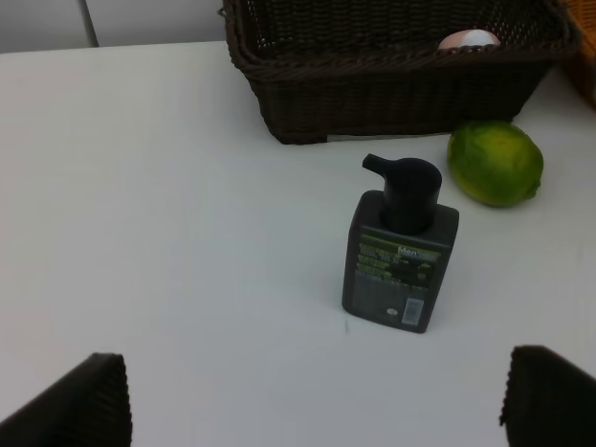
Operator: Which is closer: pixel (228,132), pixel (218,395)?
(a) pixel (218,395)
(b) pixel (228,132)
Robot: a
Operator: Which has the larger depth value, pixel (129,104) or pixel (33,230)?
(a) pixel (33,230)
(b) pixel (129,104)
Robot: b
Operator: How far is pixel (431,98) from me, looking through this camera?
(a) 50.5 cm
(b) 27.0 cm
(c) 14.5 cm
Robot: a
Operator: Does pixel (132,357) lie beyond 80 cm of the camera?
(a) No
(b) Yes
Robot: a
